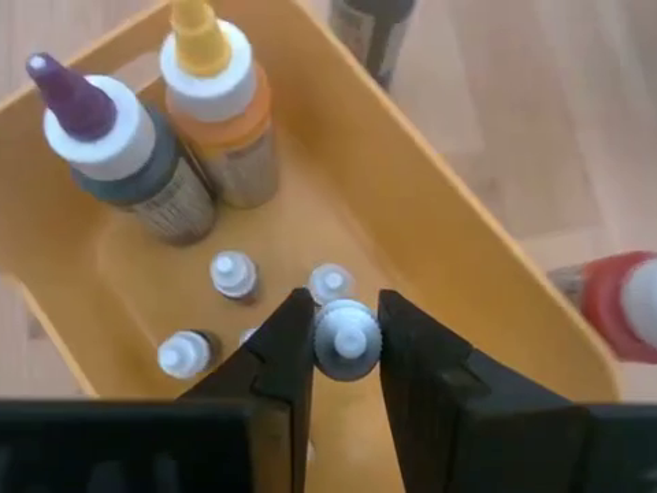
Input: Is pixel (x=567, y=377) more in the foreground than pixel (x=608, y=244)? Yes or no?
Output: Yes.
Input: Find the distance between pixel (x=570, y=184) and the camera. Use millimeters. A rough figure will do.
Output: Close to 231 millimeters.
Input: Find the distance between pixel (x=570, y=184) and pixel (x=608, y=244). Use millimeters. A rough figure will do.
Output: About 34 millimeters, straight-line.
